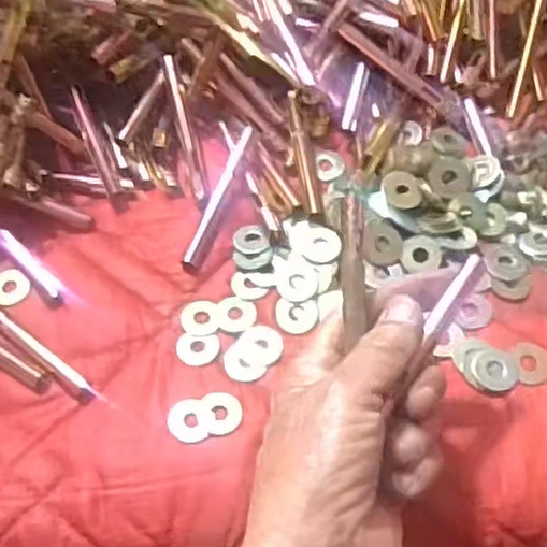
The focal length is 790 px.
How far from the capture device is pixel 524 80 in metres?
0.470

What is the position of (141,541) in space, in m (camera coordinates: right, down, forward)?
(-0.060, 0.121, 0.360)

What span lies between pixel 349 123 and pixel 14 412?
0.246m

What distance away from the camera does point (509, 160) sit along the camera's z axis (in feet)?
1.484

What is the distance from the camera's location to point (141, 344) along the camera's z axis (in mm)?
411

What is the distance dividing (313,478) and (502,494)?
0.128 metres

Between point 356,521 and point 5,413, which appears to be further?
point 5,413

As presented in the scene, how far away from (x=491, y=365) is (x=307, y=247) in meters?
0.113

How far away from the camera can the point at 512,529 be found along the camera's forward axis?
362mm

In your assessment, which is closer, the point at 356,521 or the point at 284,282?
the point at 356,521

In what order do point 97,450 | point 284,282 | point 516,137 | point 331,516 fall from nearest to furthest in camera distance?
point 331,516 < point 97,450 < point 284,282 < point 516,137

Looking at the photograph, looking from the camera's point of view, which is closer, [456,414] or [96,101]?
[456,414]

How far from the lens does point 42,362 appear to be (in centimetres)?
40.4

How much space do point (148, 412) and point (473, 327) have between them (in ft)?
0.557

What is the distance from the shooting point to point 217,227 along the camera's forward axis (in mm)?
442

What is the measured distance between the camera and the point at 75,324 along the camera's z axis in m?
0.419

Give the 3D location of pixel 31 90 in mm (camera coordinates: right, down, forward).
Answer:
(-137, -103, 445)

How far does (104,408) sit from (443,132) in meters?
0.243

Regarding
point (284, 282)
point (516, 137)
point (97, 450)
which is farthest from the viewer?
point (516, 137)

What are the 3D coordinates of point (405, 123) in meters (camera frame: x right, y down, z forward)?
(0.079, -0.090, 0.472)

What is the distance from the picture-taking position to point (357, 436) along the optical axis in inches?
11.21

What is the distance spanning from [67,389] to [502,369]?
0.217 metres

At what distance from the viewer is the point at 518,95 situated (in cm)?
46.7
